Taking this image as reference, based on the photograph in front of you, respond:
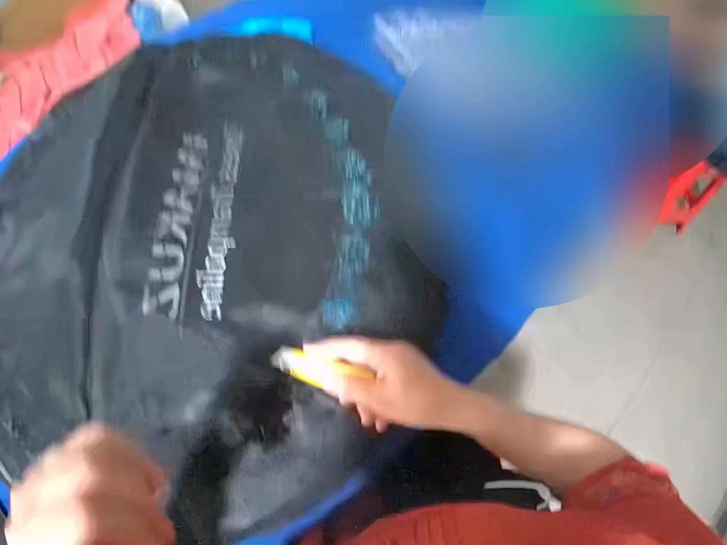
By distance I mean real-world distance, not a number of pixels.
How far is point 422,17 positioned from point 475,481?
819 mm

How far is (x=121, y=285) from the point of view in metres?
0.426

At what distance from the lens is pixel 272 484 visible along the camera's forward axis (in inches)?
13.69

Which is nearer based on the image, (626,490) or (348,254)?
(626,490)

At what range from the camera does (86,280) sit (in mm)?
435

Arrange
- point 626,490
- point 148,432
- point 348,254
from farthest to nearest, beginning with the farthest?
1. point 348,254
2. point 148,432
3. point 626,490

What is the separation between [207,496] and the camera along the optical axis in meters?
0.333

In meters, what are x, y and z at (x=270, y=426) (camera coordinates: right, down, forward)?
(-0.100, 0.161, 0.372)

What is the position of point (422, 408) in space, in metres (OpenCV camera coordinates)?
(0.055, 0.128, 0.342)

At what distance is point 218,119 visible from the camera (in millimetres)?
549

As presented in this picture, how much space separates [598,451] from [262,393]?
0.372 m

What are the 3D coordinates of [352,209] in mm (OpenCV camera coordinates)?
(-14, -82, 495)

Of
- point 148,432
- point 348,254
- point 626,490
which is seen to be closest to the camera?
point 626,490

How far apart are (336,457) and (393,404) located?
0.093 metres

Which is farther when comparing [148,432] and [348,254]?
[348,254]

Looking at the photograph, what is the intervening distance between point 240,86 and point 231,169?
184mm

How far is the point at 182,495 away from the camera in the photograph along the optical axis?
0.329 meters

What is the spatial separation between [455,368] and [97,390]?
44.6cm

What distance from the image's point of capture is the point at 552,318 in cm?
120.3

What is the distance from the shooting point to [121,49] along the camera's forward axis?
0.914m

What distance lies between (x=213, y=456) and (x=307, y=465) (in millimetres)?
101

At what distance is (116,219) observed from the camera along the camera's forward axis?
0.472 m
